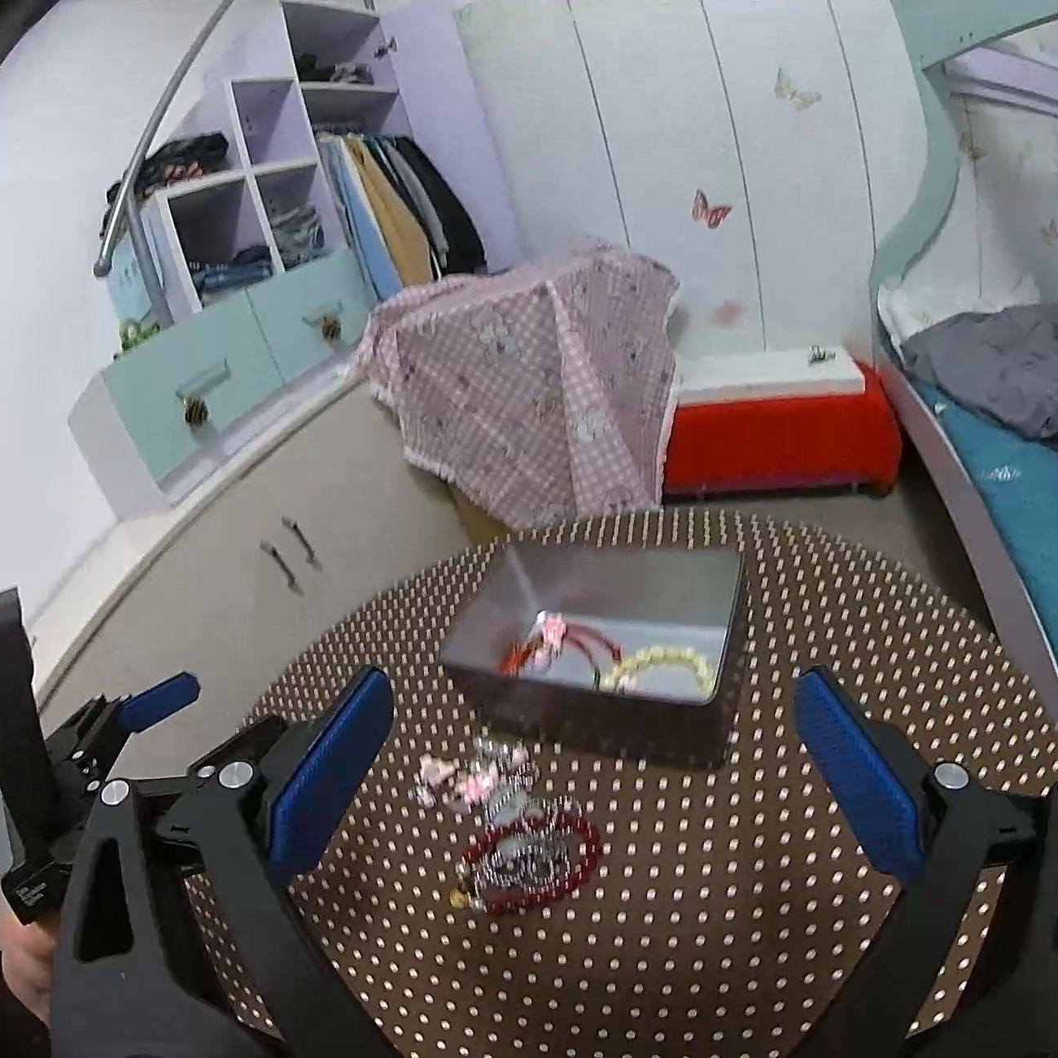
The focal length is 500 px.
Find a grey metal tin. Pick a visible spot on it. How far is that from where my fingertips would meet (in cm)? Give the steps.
Where the fingertips would meet: at (595, 670), depth ≈ 12.9 cm
Grey metal tin: at (659, 589), depth ≈ 28.6 cm
Forward = object depth - fingertip depth = 28.6 - 12.9 = 15.7 cm
Right of the fingertips ≈ 3.8 cm
Down from the fingertips ≈ -0.4 cm
Distance = sqrt(forward^2 + right^2 + down^2) = sqrt(15.7^2 + 3.8^2 + (-0.4)^2) = 16.2 cm
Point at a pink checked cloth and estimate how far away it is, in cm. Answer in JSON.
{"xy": [537, 406], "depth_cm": 101.0}
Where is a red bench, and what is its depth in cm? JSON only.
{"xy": [781, 439], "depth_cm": 133.3}
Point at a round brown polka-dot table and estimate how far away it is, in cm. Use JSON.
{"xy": [757, 937], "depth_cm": 15.2}
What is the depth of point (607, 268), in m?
1.121
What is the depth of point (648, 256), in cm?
141.9
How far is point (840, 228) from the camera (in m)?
1.190
